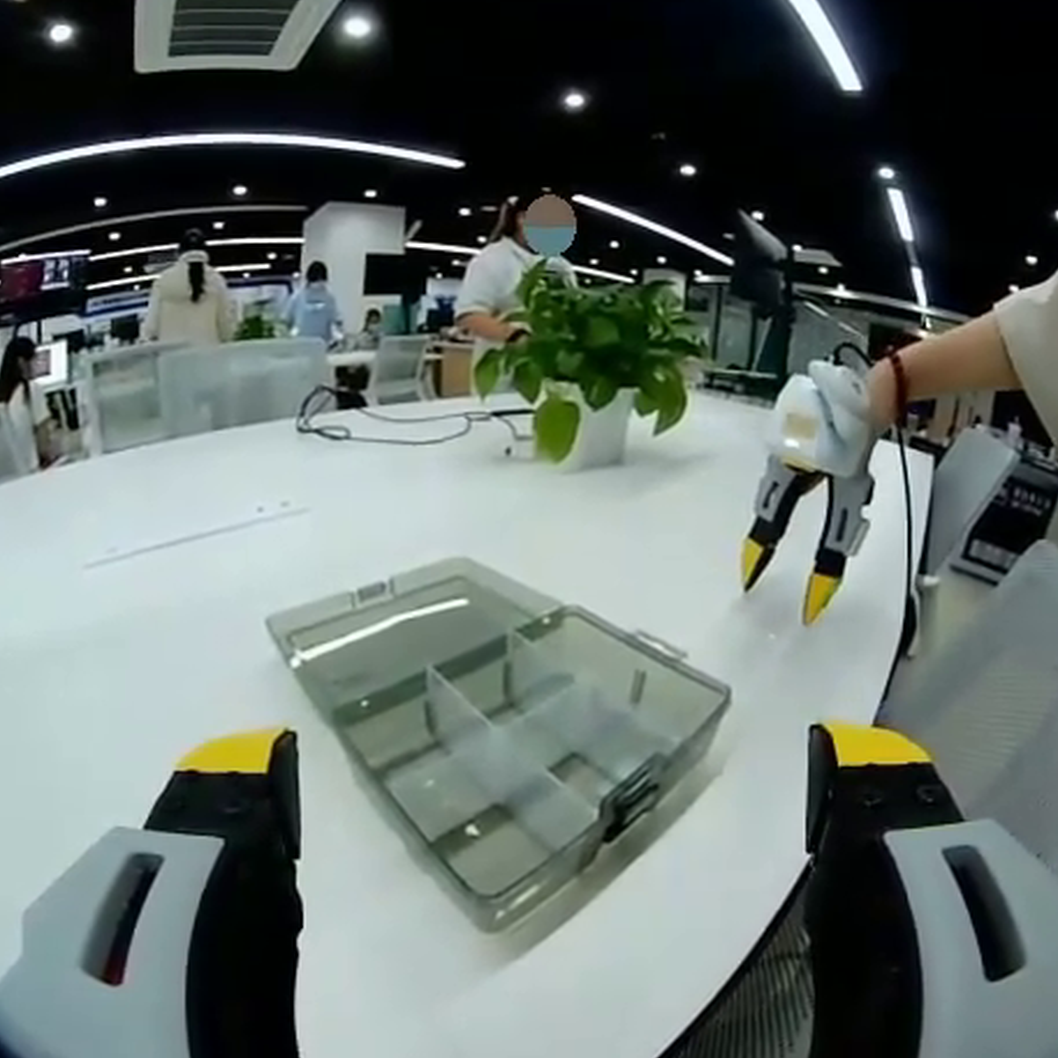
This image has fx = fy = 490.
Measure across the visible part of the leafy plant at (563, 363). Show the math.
Actual size ~ 29.1 cm
Endpoints: (492, 351), (683, 384)
Size in the image = sqrt((683 - 492)**2 + (384 - 351)**2) = 194 px
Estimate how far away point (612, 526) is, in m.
0.541
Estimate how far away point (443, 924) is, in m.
0.142
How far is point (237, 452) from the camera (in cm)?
73.7
